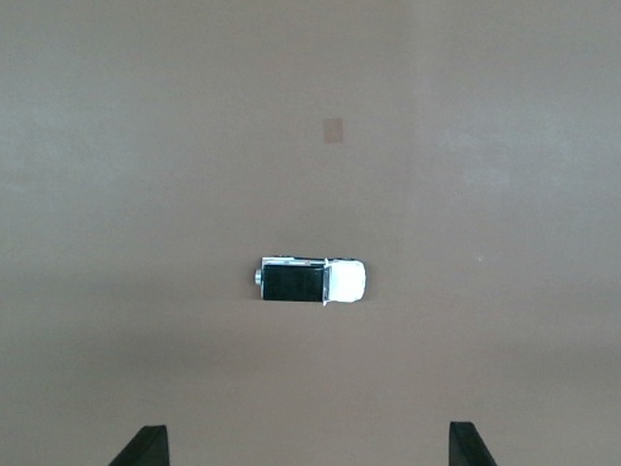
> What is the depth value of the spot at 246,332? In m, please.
0.611 m.
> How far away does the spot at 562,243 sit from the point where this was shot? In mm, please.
587 mm.
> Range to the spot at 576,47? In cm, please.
56.9 cm.
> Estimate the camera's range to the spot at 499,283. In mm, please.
593 mm.
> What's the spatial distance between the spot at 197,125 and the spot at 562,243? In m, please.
0.482 m.
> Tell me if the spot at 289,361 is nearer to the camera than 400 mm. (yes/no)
No.
